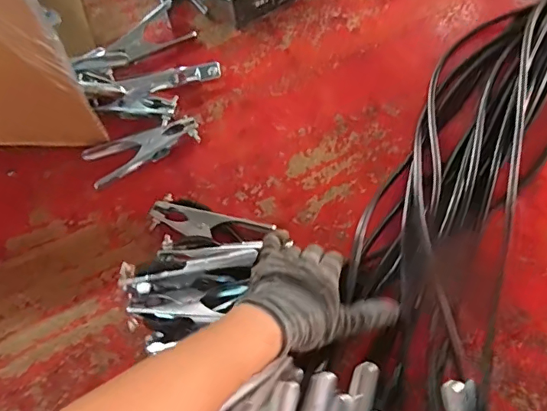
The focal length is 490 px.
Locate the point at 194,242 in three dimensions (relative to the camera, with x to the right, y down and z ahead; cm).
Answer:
(-8.0, 3.7, 50.6)

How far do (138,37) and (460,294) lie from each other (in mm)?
480

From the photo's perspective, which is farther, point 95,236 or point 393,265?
point 95,236

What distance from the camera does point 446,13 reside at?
664 mm

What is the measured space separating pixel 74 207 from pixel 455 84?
48.3cm

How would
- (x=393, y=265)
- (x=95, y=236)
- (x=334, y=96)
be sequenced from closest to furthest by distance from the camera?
(x=393, y=265) → (x=95, y=236) → (x=334, y=96)

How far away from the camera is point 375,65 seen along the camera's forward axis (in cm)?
62.9

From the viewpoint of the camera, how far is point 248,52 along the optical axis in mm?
645

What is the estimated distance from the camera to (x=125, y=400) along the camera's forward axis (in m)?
0.297

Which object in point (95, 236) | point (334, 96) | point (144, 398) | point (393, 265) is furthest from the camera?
point (334, 96)

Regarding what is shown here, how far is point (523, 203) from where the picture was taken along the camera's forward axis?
0.545 m

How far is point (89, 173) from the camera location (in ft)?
1.851

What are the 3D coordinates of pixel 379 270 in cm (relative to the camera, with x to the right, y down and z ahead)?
(10.6, 6.5, 48.6)

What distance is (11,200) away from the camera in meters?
0.553

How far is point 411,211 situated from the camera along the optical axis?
515 mm

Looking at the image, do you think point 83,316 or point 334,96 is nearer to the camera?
point 83,316

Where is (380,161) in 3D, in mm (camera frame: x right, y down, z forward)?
(129, -53, 576)

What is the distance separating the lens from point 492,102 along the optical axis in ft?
1.900

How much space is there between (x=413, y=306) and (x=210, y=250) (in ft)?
0.679

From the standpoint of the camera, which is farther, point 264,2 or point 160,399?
point 264,2

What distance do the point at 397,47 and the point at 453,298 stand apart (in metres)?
0.342

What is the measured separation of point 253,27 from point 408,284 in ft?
1.322

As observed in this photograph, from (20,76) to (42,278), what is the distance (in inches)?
9.19
